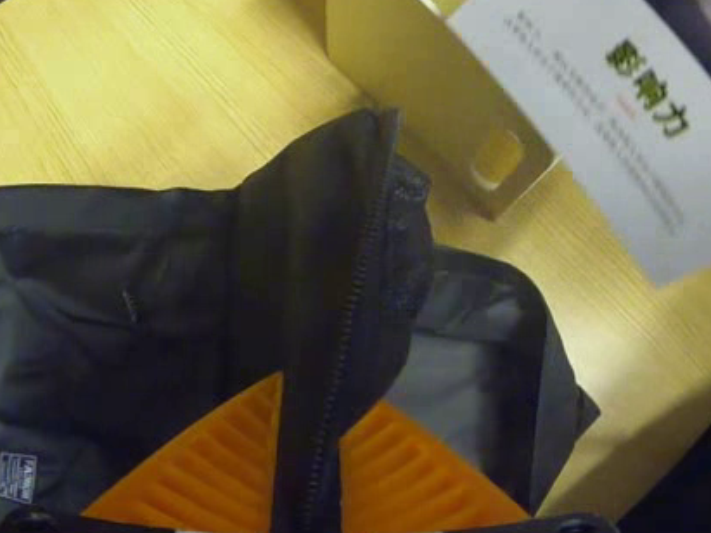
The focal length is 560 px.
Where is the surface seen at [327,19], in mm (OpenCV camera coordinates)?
(-19, -224, 404)

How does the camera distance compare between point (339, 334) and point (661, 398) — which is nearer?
point (339, 334)

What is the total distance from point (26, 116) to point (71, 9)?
0.143 metres

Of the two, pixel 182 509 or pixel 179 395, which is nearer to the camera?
pixel 182 509

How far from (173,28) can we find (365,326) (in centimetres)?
44.7

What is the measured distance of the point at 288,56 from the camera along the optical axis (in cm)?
45.2

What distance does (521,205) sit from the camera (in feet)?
1.444

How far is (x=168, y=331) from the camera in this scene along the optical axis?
335mm

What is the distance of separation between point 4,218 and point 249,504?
1.087 ft

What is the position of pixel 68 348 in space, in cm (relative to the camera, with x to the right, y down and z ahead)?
(-17.8, 6.6, 31.5)

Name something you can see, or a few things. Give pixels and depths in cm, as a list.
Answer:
- schoolbag (158, 296): 33.7 cm

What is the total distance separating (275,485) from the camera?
0.324 ft

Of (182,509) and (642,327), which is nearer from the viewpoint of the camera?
(182,509)

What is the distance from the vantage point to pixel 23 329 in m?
0.307

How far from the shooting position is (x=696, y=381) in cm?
42.2

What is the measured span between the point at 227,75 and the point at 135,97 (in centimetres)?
8.5

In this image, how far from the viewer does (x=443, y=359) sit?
13.66 inches

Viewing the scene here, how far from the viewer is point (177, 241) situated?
0.345 metres
